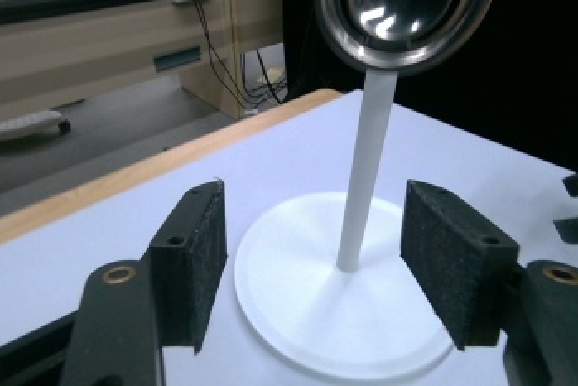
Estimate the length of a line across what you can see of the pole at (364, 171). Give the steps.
Actual size ~ 2.0 cm
Edges: (351, 169), (377, 173)
Size in pixels = sqrt((377 - 351)**2 + (173 - 169)**2) = 26 px
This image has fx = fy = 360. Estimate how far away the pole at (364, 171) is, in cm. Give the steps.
Depth = focal length * actual size / size in pixels = 360 * 2.0 / 26 = 27.7 cm
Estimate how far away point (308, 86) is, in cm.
145.0
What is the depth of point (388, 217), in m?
0.385
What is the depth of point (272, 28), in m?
1.697
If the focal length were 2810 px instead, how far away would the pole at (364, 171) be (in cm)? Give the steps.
Depth = focal length * actual size / size in pixels = 2810 * 2.0 / 26 = 216.2 cm
